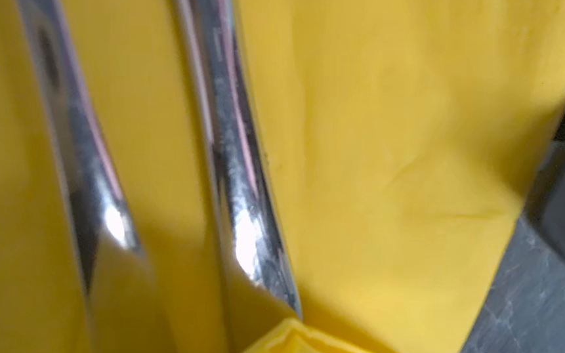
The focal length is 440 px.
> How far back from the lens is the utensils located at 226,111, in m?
0.074 meters
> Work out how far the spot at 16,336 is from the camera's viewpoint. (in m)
0.068 meters
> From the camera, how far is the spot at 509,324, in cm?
16.7 centimeters
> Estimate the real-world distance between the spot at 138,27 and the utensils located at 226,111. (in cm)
1.8 centimeters
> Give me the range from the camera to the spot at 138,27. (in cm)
6.6 centimeters
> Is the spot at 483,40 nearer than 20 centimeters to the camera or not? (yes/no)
Yes
